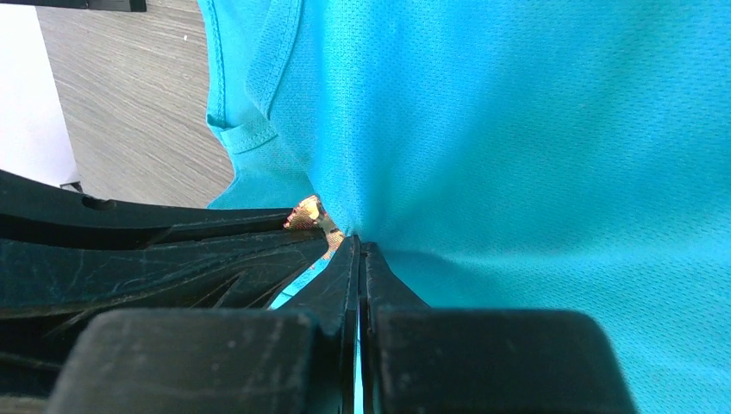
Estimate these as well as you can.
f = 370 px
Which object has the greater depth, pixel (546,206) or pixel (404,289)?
pixel (546,206)
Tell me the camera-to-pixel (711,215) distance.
3.7 in
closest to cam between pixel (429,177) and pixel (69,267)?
pixel (69,267)
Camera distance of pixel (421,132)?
5.2 in
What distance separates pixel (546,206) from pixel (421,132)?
1.9 in
